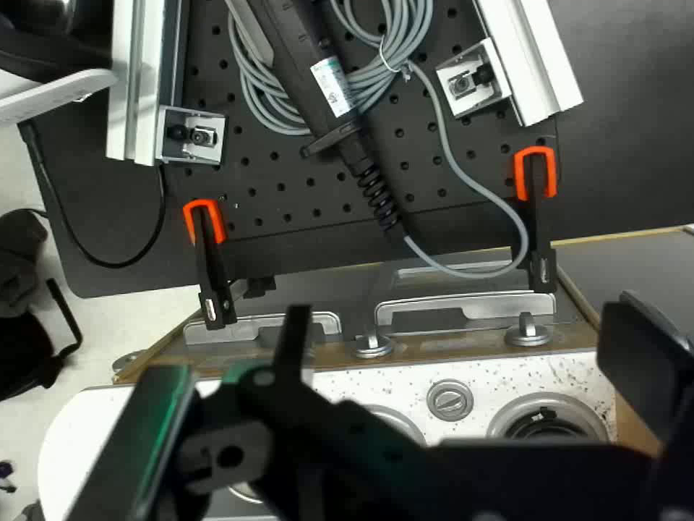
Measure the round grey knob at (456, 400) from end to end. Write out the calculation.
True span ~ 5.2 cm
Edges: (427, 400), (473, 400)
Span in the image = 473 - 427 = 46 px
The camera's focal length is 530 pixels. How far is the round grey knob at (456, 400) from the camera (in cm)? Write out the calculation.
Distance from the camera = focal length * true span / span in the image = 530 * 5.2 / 46 = 59.9 cm
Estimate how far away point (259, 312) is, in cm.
80.3
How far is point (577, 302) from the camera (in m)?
0.658
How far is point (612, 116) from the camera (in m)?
0.385
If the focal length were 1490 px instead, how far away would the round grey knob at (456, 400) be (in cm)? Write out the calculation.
Distance from the camera = focal length * true span / span in the image = 1490 * 5.2 / 46 = 168.4 cm
